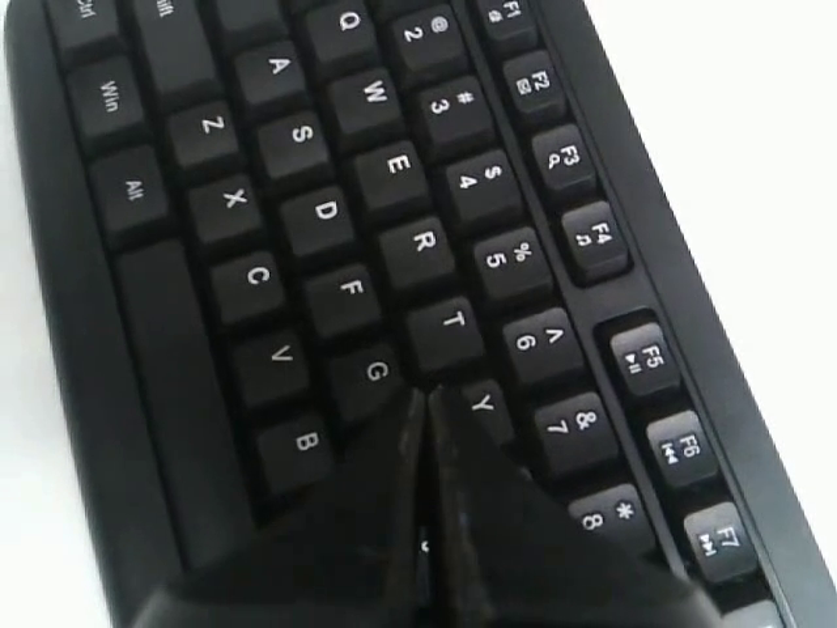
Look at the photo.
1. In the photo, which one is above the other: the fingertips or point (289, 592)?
The fingertips
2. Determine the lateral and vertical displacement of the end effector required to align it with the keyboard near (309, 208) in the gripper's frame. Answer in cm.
2.5 cm left, 4.0 cm up
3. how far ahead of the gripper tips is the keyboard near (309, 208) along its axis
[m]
Approx. 0.039 m
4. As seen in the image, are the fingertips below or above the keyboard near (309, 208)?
Below
